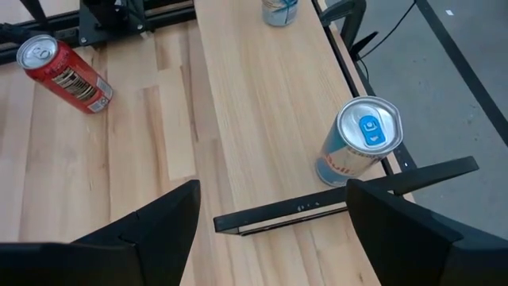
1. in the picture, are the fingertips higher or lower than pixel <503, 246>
In the picture, the fingertips appear higher than pixel <503, 246>.
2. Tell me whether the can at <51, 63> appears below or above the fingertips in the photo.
In the photo, the can at <51, 63> is above the fingertips.
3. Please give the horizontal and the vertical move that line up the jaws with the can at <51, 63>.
Roughly 273mm to the left and 37mm up.
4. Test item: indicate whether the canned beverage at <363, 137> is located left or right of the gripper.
My answer: right.
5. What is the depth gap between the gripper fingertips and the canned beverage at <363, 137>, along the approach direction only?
About 98mm, forward only.
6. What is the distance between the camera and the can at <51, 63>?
About 333mm.
